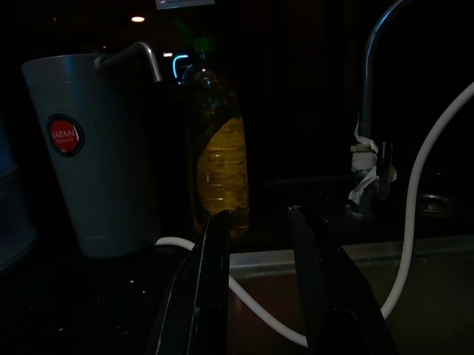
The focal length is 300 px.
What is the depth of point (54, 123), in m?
0.339
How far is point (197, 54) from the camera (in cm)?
38.2
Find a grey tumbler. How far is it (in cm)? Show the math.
Location: (89, 122)
Opposite edges: (69, 55), (132, 250)
Size in pixels = sqrt((132 - 69)**2 + (250 - 55)**2) = 205 px
Physical size ~ 24.4 cm
Depth = focal length * physical size / size in pixels = 300 * 24.4 / 205 = 35.7 cm
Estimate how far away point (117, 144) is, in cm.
35.7
